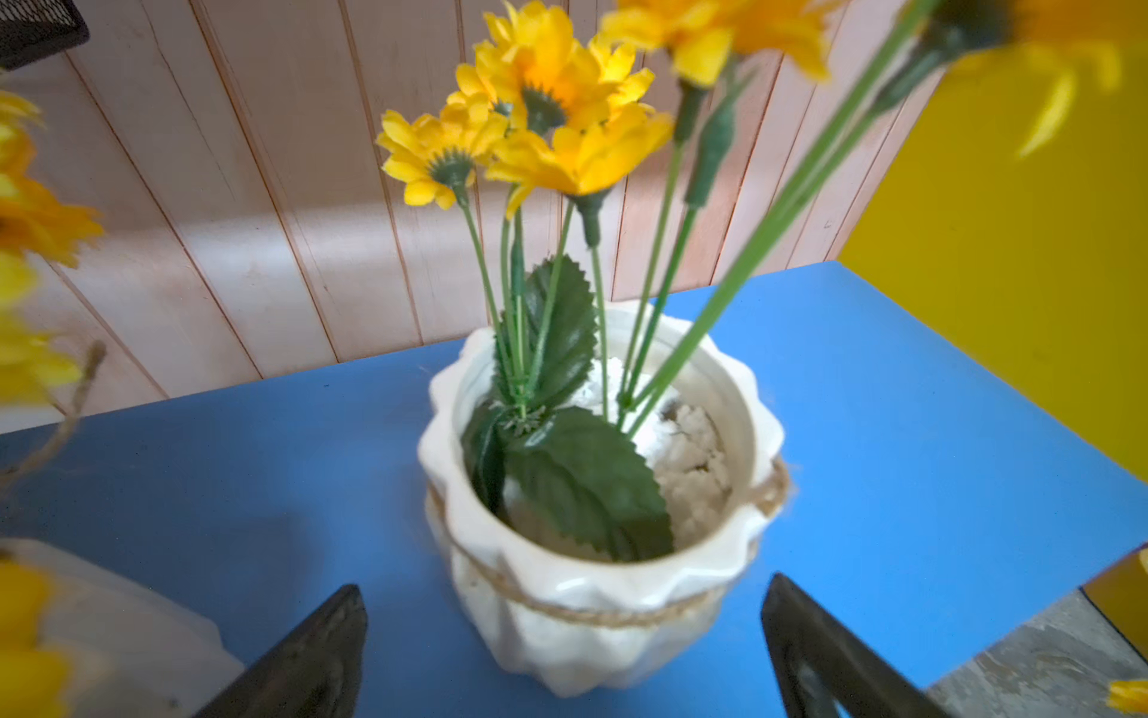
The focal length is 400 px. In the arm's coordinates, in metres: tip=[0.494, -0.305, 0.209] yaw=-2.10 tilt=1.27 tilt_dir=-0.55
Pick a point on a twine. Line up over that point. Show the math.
Twine: pixel (775, 492)
Going straight down, the gripper lands at: (564, 595)
Gap right in the picture: about 0.047 m
Gap up in the picture: about 0.014 m
Picture right, in the arm's axes = (cos(yaw), sin(yaw)) = (cos(-2.10), sin(-2.10)) = (-0.505, -0.863)
Picture up, in the arm's axes = (-sin(yaw), cos(yaw)) = (0.863, -0.505)
Move = gap right * picture right + gap up * picture up = 0.047 * (-0.505, -0.863) + 0.014 * (0.863, -0.505) = (-0.012, -0.048) m
New position = tip + move = (0.494, -0.305) + (-0.012, -0.048) = (0.482, -0.353) m
Length of the move = sqrt((-0.012)^2 + (-0.048)^2) = 0.049 m
Lined up before moving (within 0.02 m)? 0.049 >= 0.02, so no
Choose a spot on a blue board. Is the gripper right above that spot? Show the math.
Blue board: pixel (245, 497)
Going straight down, the gripper lands at: (564, 595)
Gap right in the picture: about -0.117 m
Gap up in the picture: about 0.044 m
Picture right, in the arm's axes = (cos(yaw), sin(yaw)) = (cos(-2.10), sin(-2.10)) = (-0.505, -0.863)
Picture up, in the arm's axes = (-sin(yaw), cos(yaw)) = (0.863, -0.505)
Move = gap right * picture right + gap up * picture up = -0.117 * (-0.505, -0.863) + 0.044 * (0.863, -0.505) = (0.097, 0.079) m
New position = tip + move = (0.494, -0.305) + (0.097, 0.079) = (0.591, -0.226) m
Length of the move = sqrt(0.097^2 + 0.079^2) = 0.125 m
Lined up (within 0.02 m)? 0.125 >= 0.02, so no
